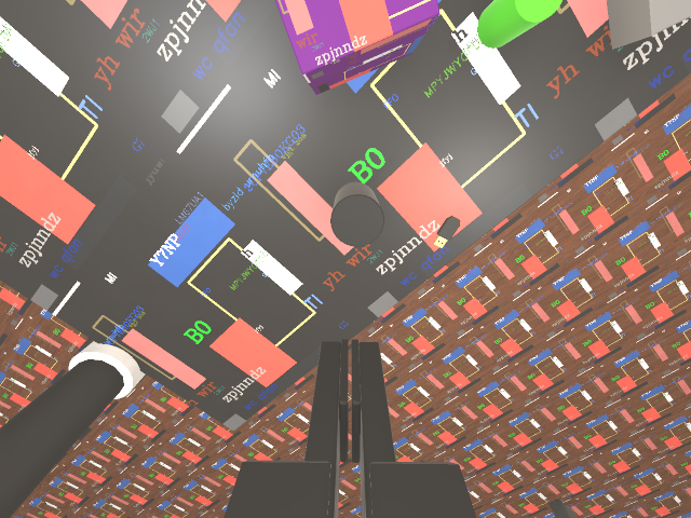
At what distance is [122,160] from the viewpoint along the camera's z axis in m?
0.33

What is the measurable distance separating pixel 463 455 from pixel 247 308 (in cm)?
150.5

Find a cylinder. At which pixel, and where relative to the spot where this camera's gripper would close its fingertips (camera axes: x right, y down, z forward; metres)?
(356, 215), offset (0.009, -0.073, 0.170)

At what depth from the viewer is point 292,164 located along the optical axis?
32.6cm

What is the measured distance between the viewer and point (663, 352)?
1157mm

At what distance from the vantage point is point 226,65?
0.954 feet

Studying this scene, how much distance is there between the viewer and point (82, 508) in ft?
5.22

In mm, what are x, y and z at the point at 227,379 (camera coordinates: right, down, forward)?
(-181, 184, 445)

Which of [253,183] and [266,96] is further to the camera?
[253,183]

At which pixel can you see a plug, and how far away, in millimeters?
(447, 231), 345 millimeters

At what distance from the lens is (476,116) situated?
306mm

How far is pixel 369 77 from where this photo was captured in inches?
11.55

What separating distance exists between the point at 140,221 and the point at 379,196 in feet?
0.95

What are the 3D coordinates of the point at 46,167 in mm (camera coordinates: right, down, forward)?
(-338, -103, 330)

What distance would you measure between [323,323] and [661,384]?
1639mm

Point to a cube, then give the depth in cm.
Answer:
(644,18), 24.5 cm

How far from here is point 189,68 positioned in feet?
0.96

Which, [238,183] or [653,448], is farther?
[653,448]

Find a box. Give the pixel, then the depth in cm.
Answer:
(352, 36), 19.9 cm

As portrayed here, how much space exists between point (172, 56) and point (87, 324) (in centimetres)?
36.9

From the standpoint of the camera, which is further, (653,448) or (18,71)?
(653,448)
